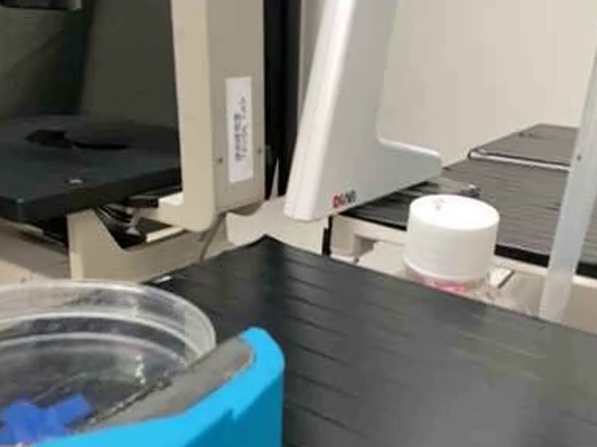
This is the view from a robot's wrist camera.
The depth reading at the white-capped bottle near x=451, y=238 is 28.9 cm.
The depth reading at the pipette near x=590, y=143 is 28.5 cm.
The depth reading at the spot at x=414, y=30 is 127.9 cm.
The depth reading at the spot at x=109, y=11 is 118.8 cm.
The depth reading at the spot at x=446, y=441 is 18.1 cm.
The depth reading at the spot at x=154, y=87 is 129.3 cm.
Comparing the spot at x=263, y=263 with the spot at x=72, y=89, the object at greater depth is the spot at x=72, y=89.
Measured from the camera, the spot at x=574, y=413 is 19.7 cm away.
